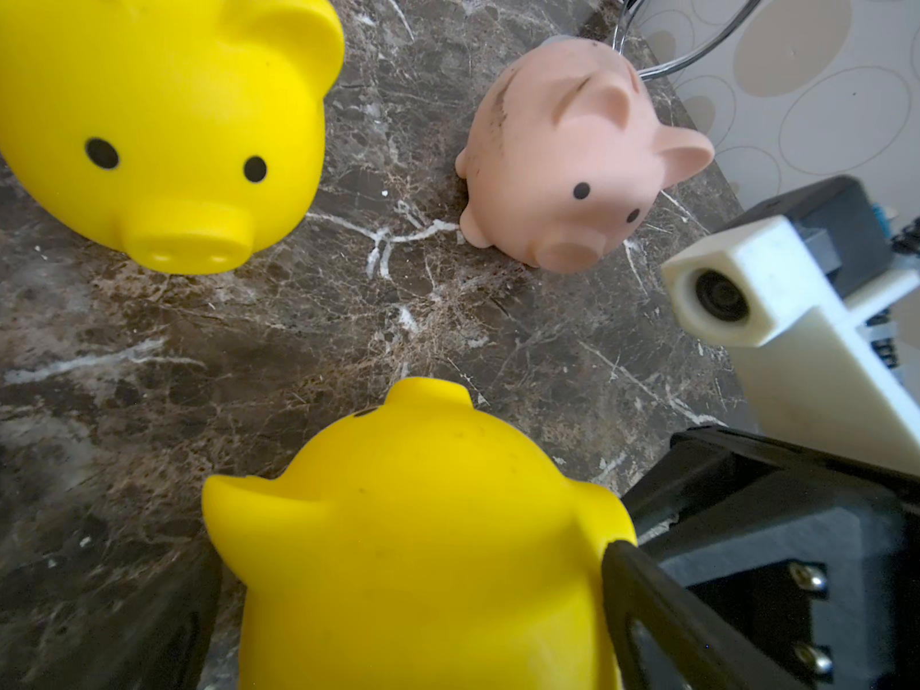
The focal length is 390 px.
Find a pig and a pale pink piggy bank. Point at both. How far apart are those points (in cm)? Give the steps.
Pig: at (154, 111), depth ≈ 9.7 cm
Pale pink piggy bank: at (568, 161), depth ≈ 18.1 cm
Gap across the image ≈ 14.1 cm
Depth gap = 18.1 − 9.7 = 8.4 cm
Distance = √(gap across the image² + depth gap²) = √(14.1² + 8.4²) = 16.4 cm
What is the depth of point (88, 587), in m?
0.12
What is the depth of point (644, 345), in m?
0.30
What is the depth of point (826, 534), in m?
0.10
